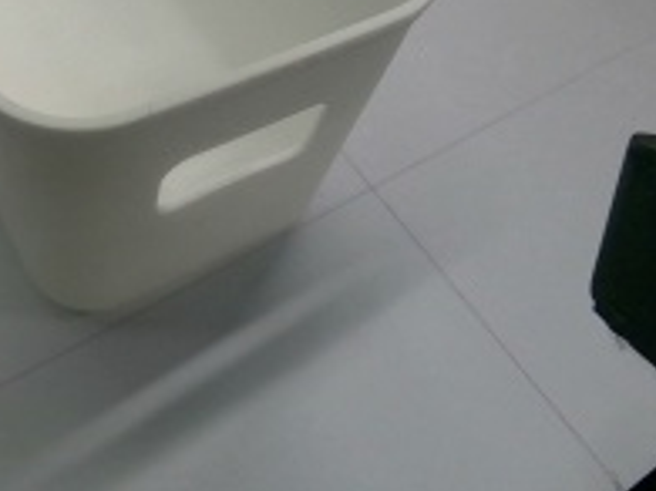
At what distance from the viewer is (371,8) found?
16.8 cm

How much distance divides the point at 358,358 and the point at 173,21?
130 millimetres

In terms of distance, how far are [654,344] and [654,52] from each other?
0.244m

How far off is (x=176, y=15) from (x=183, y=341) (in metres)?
0.118

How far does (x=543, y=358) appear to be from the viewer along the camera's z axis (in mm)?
222

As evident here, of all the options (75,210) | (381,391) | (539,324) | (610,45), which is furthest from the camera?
(610,45)

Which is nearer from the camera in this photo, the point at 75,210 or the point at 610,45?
the point at 75,210

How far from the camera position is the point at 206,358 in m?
0.194

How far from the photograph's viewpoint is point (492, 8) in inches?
11.40

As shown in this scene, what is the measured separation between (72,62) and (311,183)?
9.7 centimetres

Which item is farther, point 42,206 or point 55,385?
point 55,385

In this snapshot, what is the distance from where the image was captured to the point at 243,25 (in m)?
0.221

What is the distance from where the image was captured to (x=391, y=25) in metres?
0.138

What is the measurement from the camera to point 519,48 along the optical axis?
0.282m

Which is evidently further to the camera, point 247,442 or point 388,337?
point 388,337

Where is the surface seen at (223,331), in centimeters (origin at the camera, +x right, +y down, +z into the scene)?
(-2.9, 2.3, 19.9)

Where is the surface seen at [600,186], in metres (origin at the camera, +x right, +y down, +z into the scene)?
(0.088, -0.020, 0.259)

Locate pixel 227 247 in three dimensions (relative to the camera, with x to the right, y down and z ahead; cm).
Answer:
(-2.8, 0.0, 19.9)

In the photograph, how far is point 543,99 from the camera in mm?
272

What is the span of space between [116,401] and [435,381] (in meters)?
0.087

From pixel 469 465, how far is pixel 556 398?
0.034 m

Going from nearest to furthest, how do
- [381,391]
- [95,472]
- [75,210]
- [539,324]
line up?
[75,210] → [95,472] → [381,391] → [539,324]

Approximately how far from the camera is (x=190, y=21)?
0.244 meters
